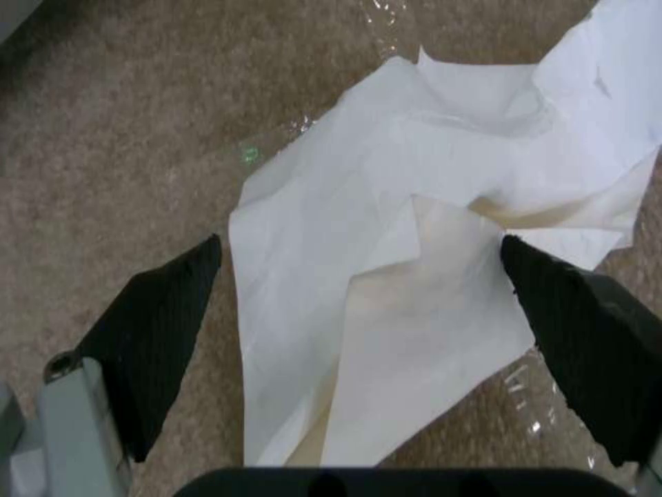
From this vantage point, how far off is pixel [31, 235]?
6.2 inches.
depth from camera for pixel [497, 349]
5.4 inches.
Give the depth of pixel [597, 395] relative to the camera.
3.2 inches.
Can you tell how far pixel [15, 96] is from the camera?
7.0 inches.
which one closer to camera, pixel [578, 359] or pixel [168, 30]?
Pixel [578, 359].
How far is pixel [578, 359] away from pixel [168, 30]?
8.7 inches.
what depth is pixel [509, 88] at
6.7 inches.
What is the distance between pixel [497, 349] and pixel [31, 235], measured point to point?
8.4 inches.
